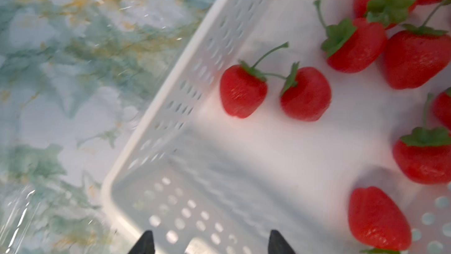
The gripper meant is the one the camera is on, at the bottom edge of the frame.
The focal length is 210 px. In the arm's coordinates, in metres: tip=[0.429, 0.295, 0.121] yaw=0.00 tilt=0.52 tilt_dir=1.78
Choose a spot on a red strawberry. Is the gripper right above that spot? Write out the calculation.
Red strawberry: at (306, 94)
Where the gripper would land: (219, 185)
Error right in the picture ≈ 0.069 m
Error up in the picture ≈ 0.075 m
Picture right, in the arm's axes = (cos(yaw), sin(yaw)) = (cos(0.00), sin(0.00)) = (1.000, 0.000)
Picture up, in the arm's axes = (-sin(yaw), cos(yaw)) = (0.000, 1.000)
Move = error right × picture right + error up × picture up = 0.069 × (1.000, 0.000) + 0.075 × (0.000, 1.000) = (0.069, 0.075) m
Goal = tip + move = (0.429, 0.295) + (0.069, 0.075) = (0.498, 0.370) m
Length of the move = √(0.069² + 0.075²) = 0.102 m
Lined up (within 0.02 m)? 0.102 ≥ 0.02, so no
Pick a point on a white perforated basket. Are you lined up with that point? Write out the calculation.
White perforated basket: at (211, 178)
Where the gripper would land: (219, 185)
Error right in the picture ≈ -0.008 m
Error up in the picture ≈ 0.006 m
Picture right, in the arm's axes = (cos(yaw), sin(yaw)) = (cos(0.00), sin(0.00)) = (1.000, 0.000)
Picture up, in the arm's axes = (-sin(yaw), cos(yaw)) = (0.000, 1.000)
Move = error right × picture right + error up × picture up = -0.008 × (1.000, 0.000) + 0.006 × (0.000, 1.000) = (-0.008, 0.006) m
Goal = tip + move = (0.429, 0.295) + (-0.008, 0.006) = (0.421, 0.301) m
Length of the move = √((-0.008)² + 0.006²) = 0.010 m
Lined up (within 0.02 m)? 0.010 < 0.02, so yes
